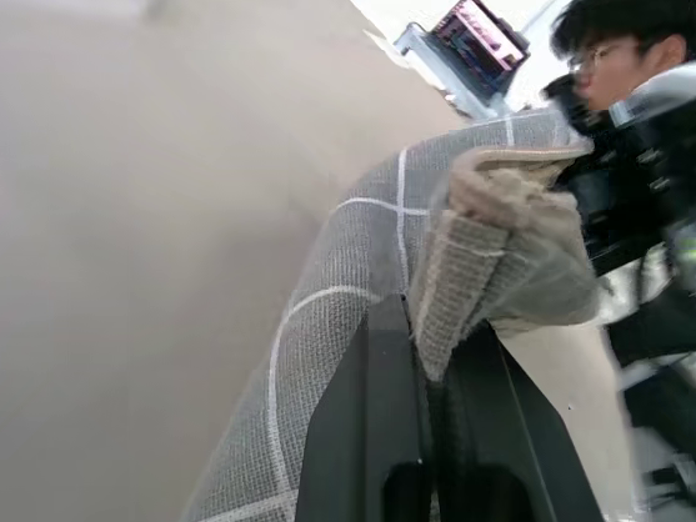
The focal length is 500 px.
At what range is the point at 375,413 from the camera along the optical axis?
0.201ft

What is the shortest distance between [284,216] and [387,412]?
0.149m

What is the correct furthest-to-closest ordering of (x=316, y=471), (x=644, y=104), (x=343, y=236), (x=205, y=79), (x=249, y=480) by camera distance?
(x=205, y=79)
(x=644, y=104)
(x=343, y=236)
(x=249, y=480)
(x=316, y=471)

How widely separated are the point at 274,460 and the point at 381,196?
0.076 m

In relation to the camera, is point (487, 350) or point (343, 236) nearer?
point (487, 350)

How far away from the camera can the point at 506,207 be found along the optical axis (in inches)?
2.46

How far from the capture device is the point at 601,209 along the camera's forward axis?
18.7cm

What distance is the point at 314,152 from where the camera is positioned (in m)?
0.261

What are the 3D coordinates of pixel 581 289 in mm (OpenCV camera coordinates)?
(36, 4, 74)

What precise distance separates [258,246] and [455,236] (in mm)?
124

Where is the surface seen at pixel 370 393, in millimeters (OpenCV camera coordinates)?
(3, 17, 63)

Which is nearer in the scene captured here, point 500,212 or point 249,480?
point 500,212

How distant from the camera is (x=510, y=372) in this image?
2.57 inches

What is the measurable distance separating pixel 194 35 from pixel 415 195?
184mm

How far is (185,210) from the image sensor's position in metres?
0.167

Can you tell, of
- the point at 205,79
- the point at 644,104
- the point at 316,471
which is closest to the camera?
the point at 316,471

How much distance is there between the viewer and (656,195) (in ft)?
0.569

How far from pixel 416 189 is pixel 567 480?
0.302 feet

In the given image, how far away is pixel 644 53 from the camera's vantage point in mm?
804

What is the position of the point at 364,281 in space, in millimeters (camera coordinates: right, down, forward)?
(4, 5, 111)

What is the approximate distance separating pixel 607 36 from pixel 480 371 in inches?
36.76

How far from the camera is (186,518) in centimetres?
8.9

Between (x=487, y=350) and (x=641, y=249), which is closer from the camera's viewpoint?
(x=487, y=350)
